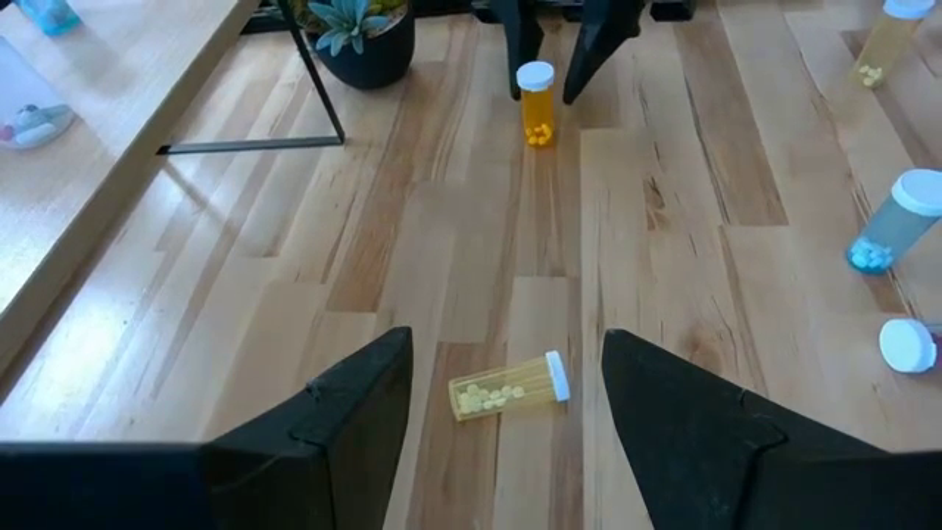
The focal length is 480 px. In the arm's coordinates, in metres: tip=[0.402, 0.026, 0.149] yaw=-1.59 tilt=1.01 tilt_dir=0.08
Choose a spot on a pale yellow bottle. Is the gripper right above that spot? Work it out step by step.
Pale yellow bottle: pixel (510, 386)
Going straight down, the gripper lands at: (549, 504)
Gap right in the image ≈ -0.016 m
Gap up in the image ≈ 0.062 m
Image right, in the arm's axes = (cos(yaw), sin(yaw)) = (cos(-1.59), sin(-1.59)) = (-0.019, -1.000)
Image up, in the arm's axes = (-sin(yaw), cos(yaw)) = (1.000, -0.019)
Move = gap right × image right + gap up × image up = -0.016 × (-0.019, -1.000) + 0.062 × (1.000, -0.019) = (0.062, 0.015) m
New position = tip + move = (0.402, 0.026) + (0.062, 0.015) = (0.464, 0.041) m
Distance to move = √(0.062² + 0.015²) = 0.064 m
Lined up (within 0.02 m)? 0.064 ≥ 0.02, so no
